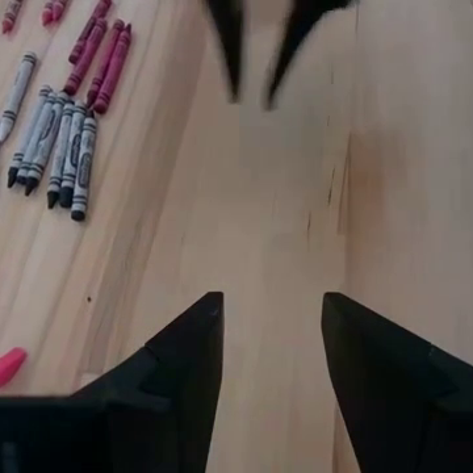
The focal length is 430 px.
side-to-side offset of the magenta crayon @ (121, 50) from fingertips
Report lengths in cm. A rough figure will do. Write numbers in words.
Eleven centimetres to the left
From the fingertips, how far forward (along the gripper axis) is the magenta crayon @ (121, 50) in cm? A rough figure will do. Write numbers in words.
Twenty-seven centimetres
